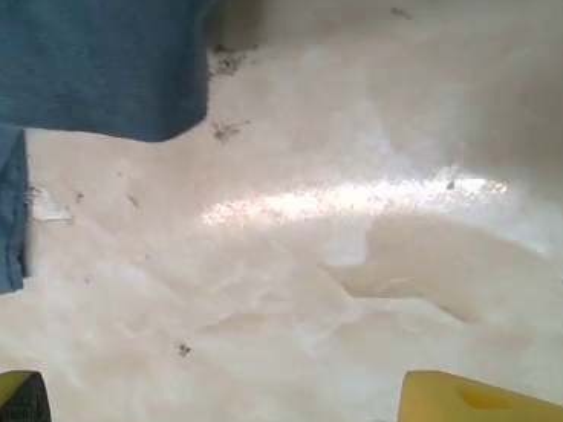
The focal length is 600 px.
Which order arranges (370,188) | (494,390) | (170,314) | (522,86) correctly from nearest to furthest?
(494,390) → (522,86) → (370,188) → (170,314)

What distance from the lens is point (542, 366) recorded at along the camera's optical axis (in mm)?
143

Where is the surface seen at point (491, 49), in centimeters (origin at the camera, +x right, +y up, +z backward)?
(3.9, 3.0, -11.3)

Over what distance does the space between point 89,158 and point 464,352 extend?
0.353 ft

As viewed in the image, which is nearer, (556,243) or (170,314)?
(556,243)

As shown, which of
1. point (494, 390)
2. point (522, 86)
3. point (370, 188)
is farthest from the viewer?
point (370, 188)

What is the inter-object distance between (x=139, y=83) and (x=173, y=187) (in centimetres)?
4.3

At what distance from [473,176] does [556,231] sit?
0.063 feet

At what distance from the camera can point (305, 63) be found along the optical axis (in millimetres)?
127

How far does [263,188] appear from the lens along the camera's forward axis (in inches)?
5.74

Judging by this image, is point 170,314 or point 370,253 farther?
point 170,314

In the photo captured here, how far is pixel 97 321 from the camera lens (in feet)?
0.637

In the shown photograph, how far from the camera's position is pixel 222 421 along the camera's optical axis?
0.636 feet

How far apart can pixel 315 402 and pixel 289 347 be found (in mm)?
20

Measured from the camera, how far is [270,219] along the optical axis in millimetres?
150

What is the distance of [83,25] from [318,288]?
3.34 inches

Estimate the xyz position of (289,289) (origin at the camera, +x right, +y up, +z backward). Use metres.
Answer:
(0.002, -0.020, -0.158)

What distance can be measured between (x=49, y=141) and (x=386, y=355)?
107 millimetres

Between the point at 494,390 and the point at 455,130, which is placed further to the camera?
the point at 455,130

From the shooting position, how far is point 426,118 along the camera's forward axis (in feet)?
0.407

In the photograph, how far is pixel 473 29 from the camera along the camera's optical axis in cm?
11.3

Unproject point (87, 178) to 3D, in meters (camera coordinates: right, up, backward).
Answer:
(-0.055, 0.009, -0.165)

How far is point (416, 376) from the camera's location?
0.295 feet
